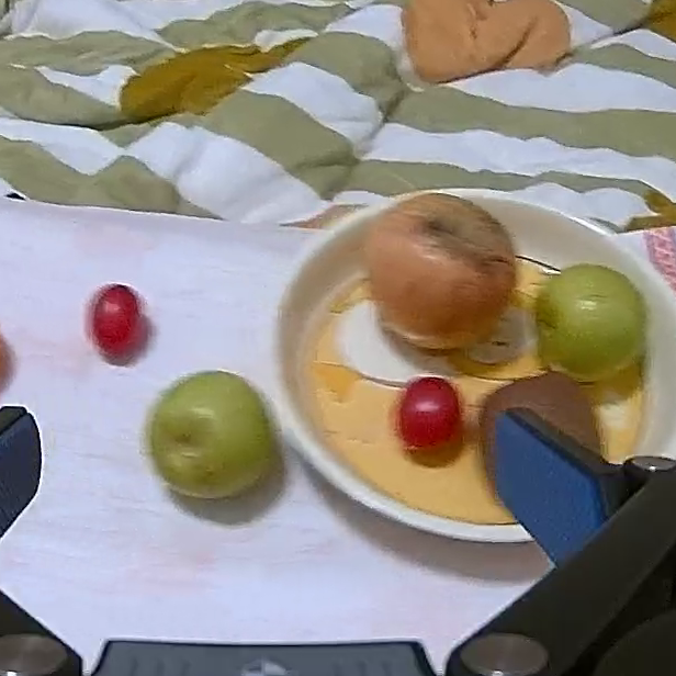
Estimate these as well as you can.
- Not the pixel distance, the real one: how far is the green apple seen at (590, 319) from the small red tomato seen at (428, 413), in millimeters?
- About 83 millimeters, straight-line.
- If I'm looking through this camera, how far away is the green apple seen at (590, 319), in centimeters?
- Somewhere near 33.7 centimeters.
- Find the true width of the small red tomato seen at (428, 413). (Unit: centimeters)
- 2.8 centimeters or so.
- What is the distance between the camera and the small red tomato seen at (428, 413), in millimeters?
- 332 millimeters, roughly.
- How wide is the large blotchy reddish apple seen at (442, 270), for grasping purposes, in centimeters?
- The large blotchy reddish apple seen at (442, 270): about 6.7 centimeters.
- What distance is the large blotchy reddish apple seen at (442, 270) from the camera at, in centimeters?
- It's roughly 34.4 centimeters from the lens.
